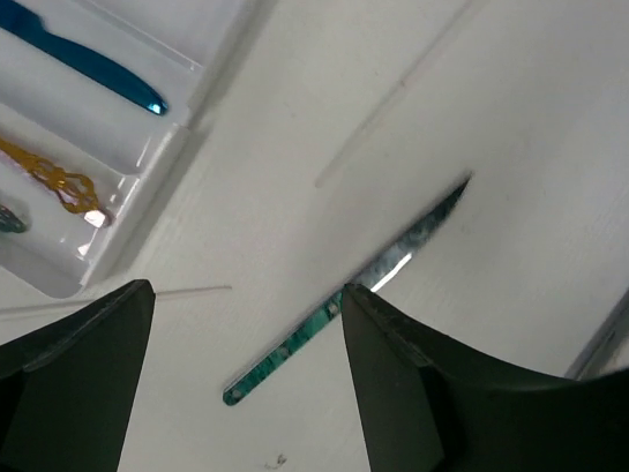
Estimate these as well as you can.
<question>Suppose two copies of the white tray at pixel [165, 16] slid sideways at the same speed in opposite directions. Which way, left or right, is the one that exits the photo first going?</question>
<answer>left</answer>
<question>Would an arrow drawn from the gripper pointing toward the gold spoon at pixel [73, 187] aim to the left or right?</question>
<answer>left</answer>
